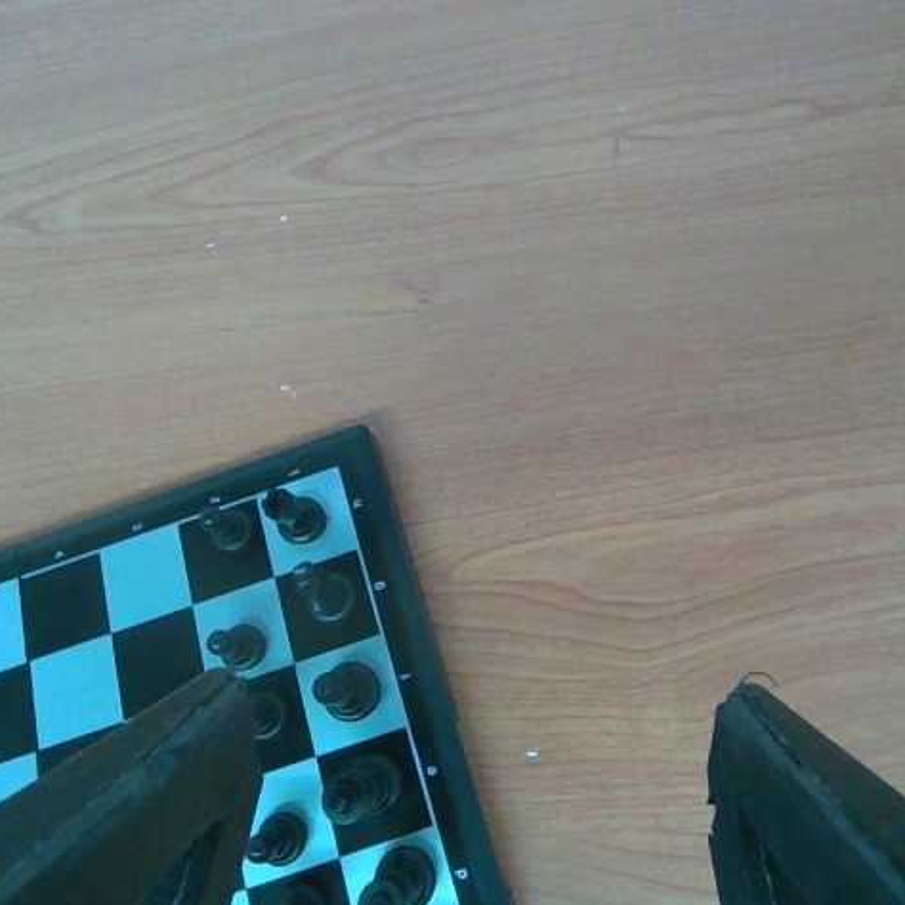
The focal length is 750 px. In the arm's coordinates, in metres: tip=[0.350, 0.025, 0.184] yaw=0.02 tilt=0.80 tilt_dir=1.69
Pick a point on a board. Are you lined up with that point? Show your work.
Board: at (79, 650)
Where the gripper would land, going straight down: (544, 725)
Error right in the picture ≈ -0.167 m
Error up in the picture ≈ 0.023 m
Picture right, in the arm's axes = (cos(yaw), sin(yaw)) = (cos(0.02), sin(0.02)) = (1.000, 0.020)
Picture up, in the arm's axes = (-sin(yaw), cos(yaw)) = (-0.020, 1.000)
Move = error right × picture right + error up × picture up = -0.167 × (1.000, 0.020) + 0.023 × (-0.020, 1.000) = (-0.167, 0.020) m
Target = tip + move = (0.350, 0.025) + (-0.167, 0.020) = (0.183, 0.045) m
Distance to move = √((-0.167)² + 0.020²) = 0.168 m
Lined up (within 0.02 m)? 0.168 ≥ 0.02, so no
